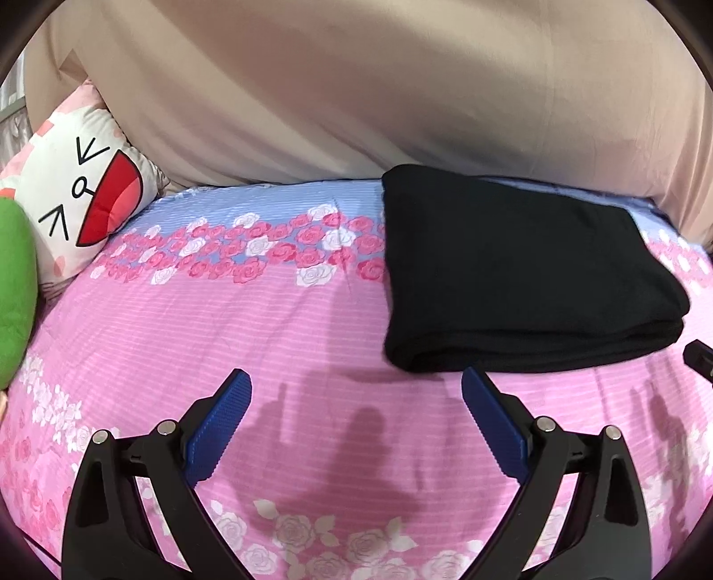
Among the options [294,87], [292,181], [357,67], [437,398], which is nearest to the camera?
[437,398]

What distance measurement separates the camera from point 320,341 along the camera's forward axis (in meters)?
0.189

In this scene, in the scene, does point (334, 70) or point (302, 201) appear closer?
point (334, 70)

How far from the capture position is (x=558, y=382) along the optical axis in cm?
14.3

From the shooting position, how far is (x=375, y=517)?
0.105 meters

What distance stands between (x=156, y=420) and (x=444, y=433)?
19.7 cm

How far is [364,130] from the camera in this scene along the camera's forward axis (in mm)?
282

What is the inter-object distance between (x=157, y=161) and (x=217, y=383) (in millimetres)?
456

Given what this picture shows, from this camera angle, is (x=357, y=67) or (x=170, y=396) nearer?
(x=170, y=396)

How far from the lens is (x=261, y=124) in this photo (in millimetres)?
291

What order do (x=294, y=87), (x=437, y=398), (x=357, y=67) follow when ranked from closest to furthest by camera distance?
(x=437, y=398) → (x=357, y=67) → (x=294, y=87)

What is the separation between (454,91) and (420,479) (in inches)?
12.35

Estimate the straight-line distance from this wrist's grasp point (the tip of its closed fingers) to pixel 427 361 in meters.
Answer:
0.053

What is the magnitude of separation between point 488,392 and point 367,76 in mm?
284

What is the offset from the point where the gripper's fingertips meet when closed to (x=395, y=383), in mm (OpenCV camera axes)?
(25, 21, 31)

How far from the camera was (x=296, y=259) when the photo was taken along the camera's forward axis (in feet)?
0.851

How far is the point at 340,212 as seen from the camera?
1.018 feet

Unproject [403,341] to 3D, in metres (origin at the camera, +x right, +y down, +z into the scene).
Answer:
(0.027, 0.027, 0.152)

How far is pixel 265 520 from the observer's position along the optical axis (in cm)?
10.4

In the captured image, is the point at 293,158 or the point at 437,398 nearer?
the point at 437,398

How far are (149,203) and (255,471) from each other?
1.800 feet

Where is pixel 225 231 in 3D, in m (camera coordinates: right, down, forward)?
(-0.166, -0.079, 0.317)

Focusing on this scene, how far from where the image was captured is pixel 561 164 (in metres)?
0.247

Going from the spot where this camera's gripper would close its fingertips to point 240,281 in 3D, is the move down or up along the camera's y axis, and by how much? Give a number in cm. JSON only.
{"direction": "up", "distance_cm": 4.6}

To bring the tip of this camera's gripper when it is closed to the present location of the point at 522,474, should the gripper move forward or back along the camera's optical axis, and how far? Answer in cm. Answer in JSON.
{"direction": "back", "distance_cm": 7.5}

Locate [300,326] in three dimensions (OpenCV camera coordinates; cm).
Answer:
(-4.1, 2.4, 19.9)

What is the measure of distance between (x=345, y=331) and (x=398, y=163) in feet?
0.793
